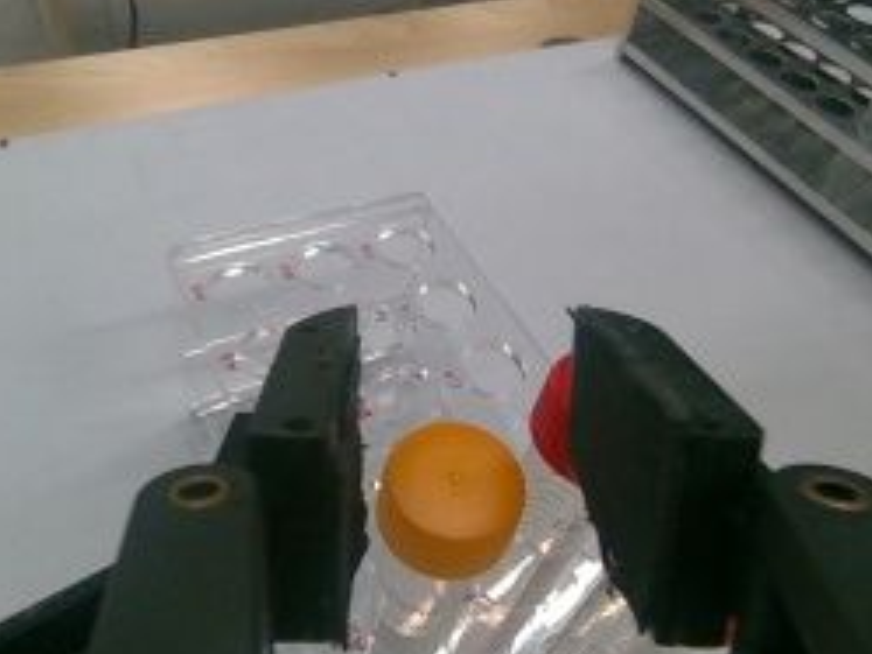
Query: How wide do my fingers need to spread to hold the orange cap at (450, 498) in cm? Digits only.
Result: 1.9
Query: What distance is the red cap at (551, 421) from the camera at in cm? Digits only.
Result: 10.0
Query: How far is the orange cap at (450, 498) from where the picture was taken in cm? Digits only.
Result: 10.6
